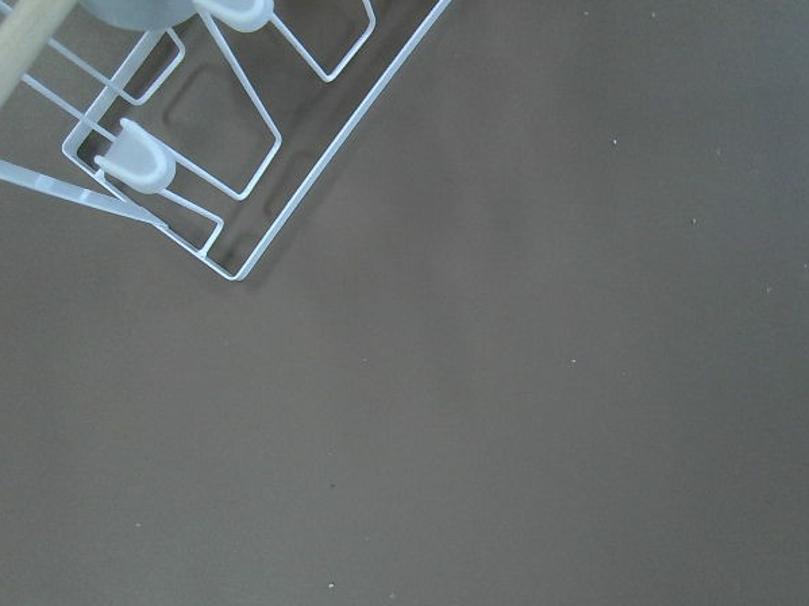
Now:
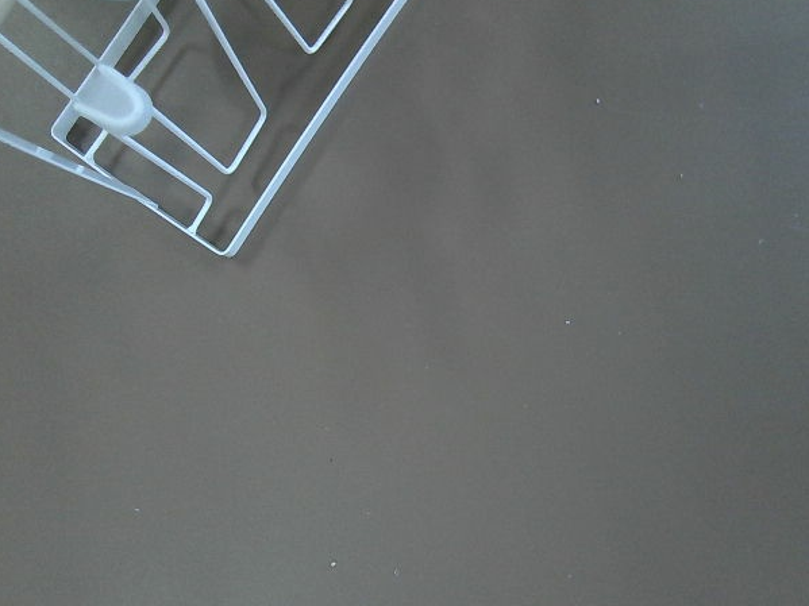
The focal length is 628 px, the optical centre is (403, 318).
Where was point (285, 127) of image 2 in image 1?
[299, 153]
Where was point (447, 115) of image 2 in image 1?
[463, 149]
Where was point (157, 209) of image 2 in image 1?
[167, 231]
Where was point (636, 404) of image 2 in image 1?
[637, 444]
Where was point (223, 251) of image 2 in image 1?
[233, 276]
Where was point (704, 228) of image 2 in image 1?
[713, 274]
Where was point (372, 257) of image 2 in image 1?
[381, 288]
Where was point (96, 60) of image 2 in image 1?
[108, 81]
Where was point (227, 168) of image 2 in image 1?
[239, 194]
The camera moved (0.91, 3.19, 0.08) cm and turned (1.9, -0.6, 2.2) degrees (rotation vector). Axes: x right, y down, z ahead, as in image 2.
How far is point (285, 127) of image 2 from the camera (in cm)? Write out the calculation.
Match in image 1: (299, 153)
Lens distortion: small
Without the rotation = (299, 153) rotated by (-1.9, 0.6, -2.2) degrees = (301, 179)
Shift in y = 179 - 127 = 52 px
Pixels from centre = 179 - 318 = -139 px
Depth = (focal length × move down - pixels from centre × move ahead) / shift = (628 × 3.19 - (-139) × 0.08) / 52 = (2003.32 - (-11.12)) / 52 = 2014.44 / 52 = 38.7 cm
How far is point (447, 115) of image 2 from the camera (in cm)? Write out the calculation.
Match in image 1: (463, 149)
Lens distortion: small
Without the rotation = (463, 149) rotated by (-1.9, 0.6, -2.2) degrees = (463, 169)
Shift in y = 169 - 115 = 54 px
Pixels from centre = 169 - 318 = -149 px
Depth = (focal length × move down - pixels from centre × move ahead) / shift = (628 × 3.19 - (-149) × 0.08) / 54 = (2003.32 - (-11.92)) / 54 = 2015.24 / 54 = 37.3 cm
